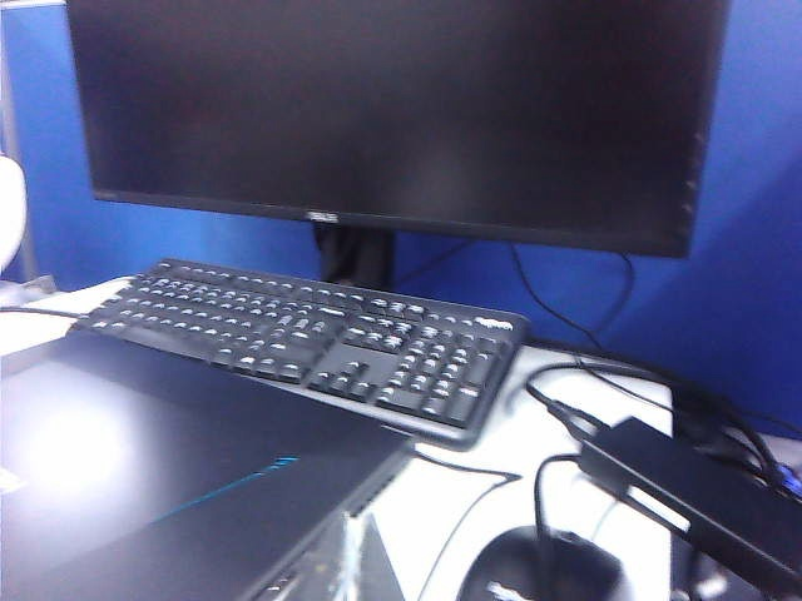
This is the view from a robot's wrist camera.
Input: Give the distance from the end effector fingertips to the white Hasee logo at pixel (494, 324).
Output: That's about 40.3 centimeters.
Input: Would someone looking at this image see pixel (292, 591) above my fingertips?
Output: No.
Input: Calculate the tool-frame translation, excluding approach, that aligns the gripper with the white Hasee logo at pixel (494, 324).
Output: Go 7.6 centimeters to the right and 19.4 centimeters down.
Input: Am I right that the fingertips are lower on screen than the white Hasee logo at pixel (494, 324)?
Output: Yes.
